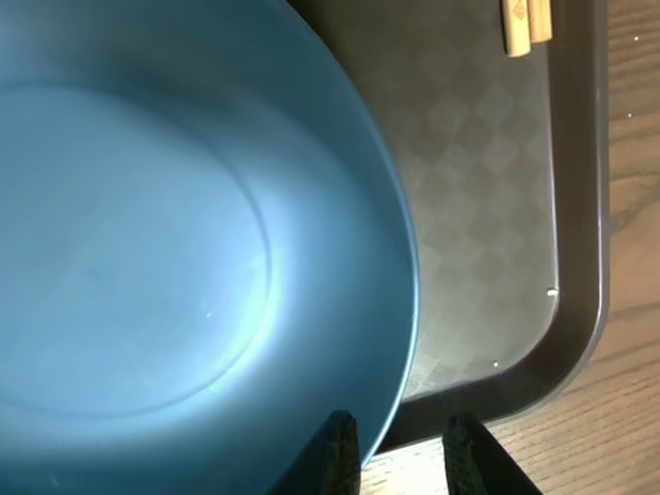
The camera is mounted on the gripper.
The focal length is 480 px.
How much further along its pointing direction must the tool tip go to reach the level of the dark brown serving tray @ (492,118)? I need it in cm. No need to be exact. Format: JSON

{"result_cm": 11}

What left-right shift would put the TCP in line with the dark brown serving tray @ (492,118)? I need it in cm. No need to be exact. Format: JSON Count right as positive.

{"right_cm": 4}

